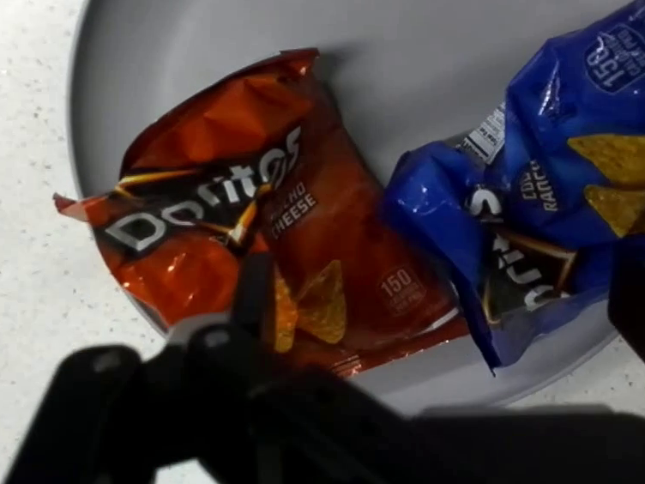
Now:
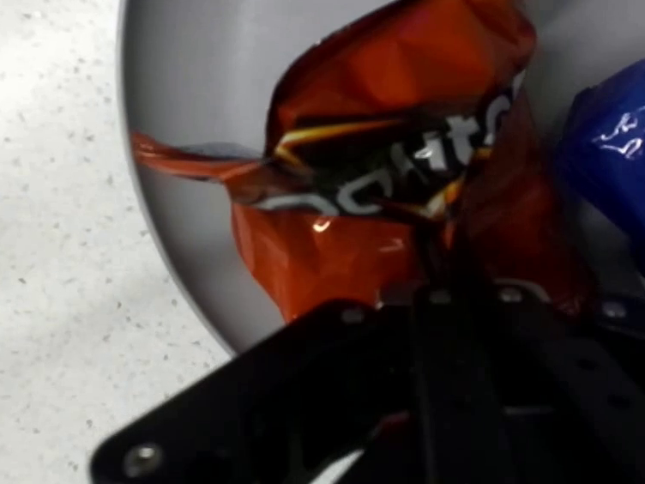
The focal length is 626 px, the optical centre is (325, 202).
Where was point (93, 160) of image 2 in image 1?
[50, 183]
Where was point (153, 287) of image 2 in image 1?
[100, 278]
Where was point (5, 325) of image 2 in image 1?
out of view
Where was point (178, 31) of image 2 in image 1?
[113, 93]
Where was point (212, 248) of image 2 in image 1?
hidden
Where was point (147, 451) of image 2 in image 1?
on the gripper
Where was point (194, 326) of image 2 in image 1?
[132, 307]
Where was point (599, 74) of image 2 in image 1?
[427, 133]
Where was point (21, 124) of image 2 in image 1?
out of view
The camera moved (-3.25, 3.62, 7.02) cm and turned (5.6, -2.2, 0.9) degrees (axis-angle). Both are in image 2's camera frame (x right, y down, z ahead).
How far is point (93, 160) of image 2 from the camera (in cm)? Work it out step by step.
Match in image 1: (50, 183)
Lens distortion: small
Without the rotation = (50, 183) rotated by (-5.6, 2.2, -0.9) degrees = (78, 248)
Parallax in y = 248 - 160 = 88 px
Pixels from centre = 248 - 202 = 46 px
Depth = (focal length * move down - pixels from centre * move ahead) / parallax = (626 * 3.62 - 46 * 7.02) / 88 = (2266.12 - 322.92) / 88 = 1943.2 / 88 = 22.1 cm
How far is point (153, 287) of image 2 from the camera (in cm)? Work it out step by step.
Match in image 1: (100, 278)
Lens distortion: small
Without the rotation = (100, 278) rotated by (-5.6, 2.2, -0.9) degrees = (125, 343)
Parallax in y = 343 - 287 = 56 px
Pixels from centre = 343 - 202 = 141 px
Depth = (focal length * move down - pixels from centre * move ahead) / parallax = (626 * 3.62 - 141 * 7.02) / 56 = (2266.12 - 989.82) / 56 = 1276.3 / 56 = 22.8 cm
